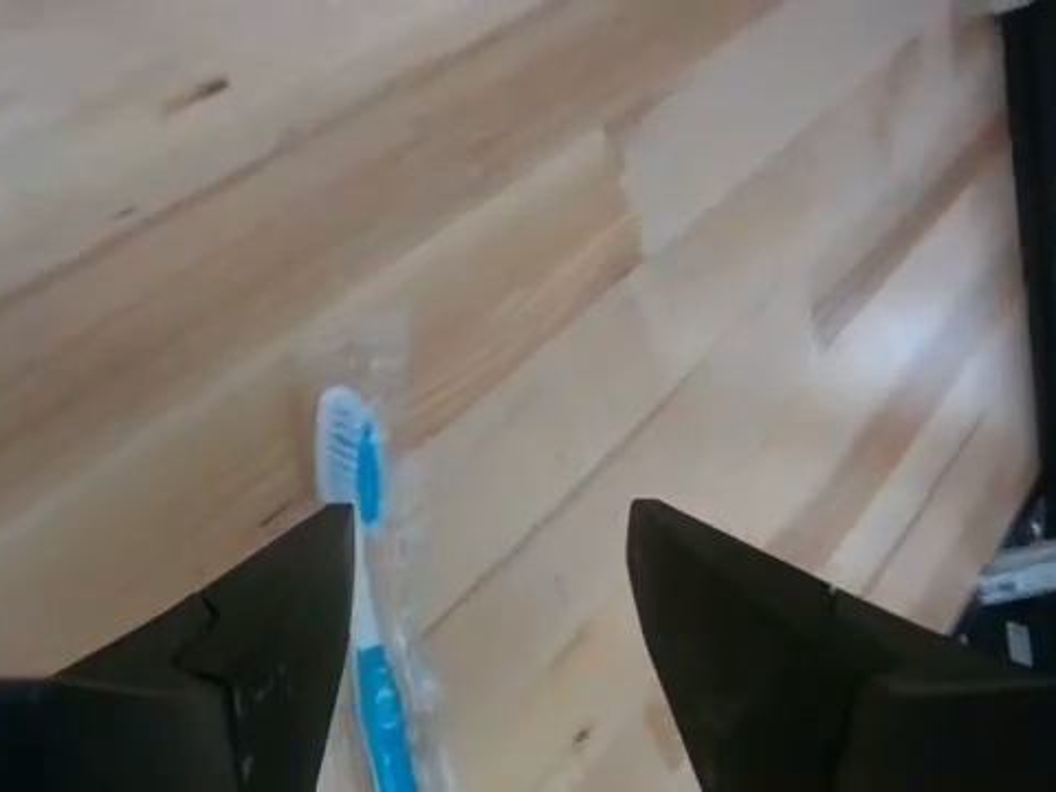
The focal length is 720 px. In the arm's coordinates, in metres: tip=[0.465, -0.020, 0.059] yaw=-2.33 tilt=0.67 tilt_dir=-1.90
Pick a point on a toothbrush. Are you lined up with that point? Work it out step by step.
Toothbrush: at (346, 430)
Where the gripper would land if it went straight down: (318, 469)
Gap right in the picture ≈ 0.007 m
Gap up in the picture ≈ 0.008 m
Picture right, in the arm's axes = (cos(yaw), sin(yaw)) = (cos(-2.33), sin(-2.33)) = (-0.688, -0.725)
Picture up, in the arm's axes = (-sin(yaw), cos(yaw)) = (0.725, -0.688)
Move = gap right * picture right + gap up * picture up = 0.007 * (-0.688, -0.725) + 0.008 * (0.725, -0.688) = (0.001, -0.011) m
Goal = tip + move = (0.465, -0.020) + (0.001, -0.011) = (0.466, -0.031) m
Distance to move = sqrt(0.001^2 + (-0.011)^2) = 0.011 m
Lined up (within 0.02 m)? 0.011 < 0.02, so yes
